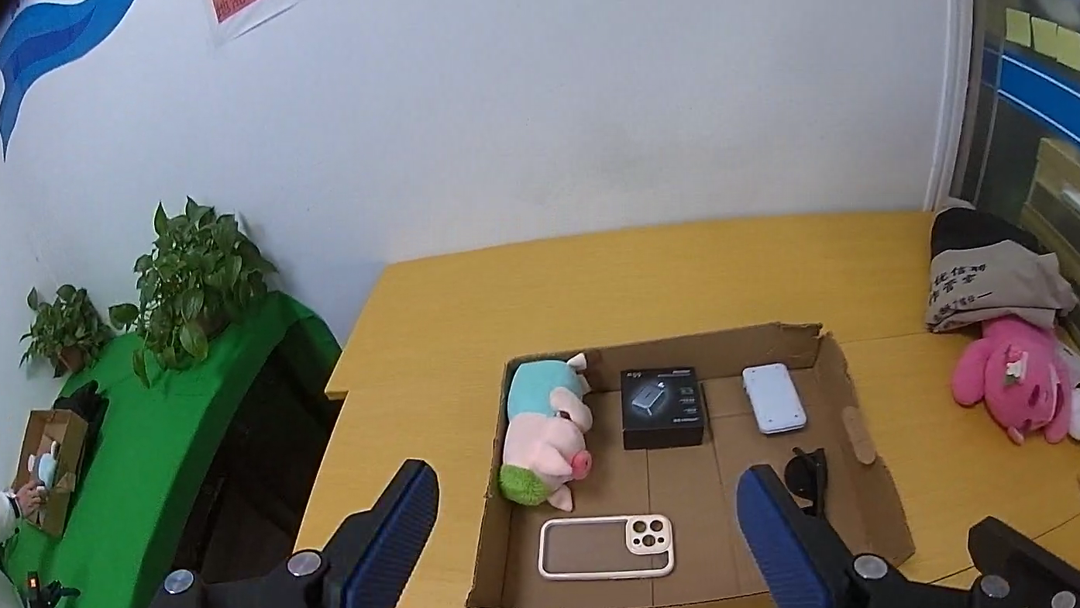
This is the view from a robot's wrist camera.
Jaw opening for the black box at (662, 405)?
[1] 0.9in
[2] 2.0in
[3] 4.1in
[3]

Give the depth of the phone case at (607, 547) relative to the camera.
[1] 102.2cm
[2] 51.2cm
[2]

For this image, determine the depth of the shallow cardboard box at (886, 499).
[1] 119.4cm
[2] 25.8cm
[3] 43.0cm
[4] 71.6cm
[3]

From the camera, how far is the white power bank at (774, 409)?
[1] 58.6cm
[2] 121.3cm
[1]

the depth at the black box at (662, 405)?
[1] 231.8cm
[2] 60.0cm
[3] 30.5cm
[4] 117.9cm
[2]

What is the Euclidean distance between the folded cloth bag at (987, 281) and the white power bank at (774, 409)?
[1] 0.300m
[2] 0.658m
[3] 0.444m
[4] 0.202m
[3]

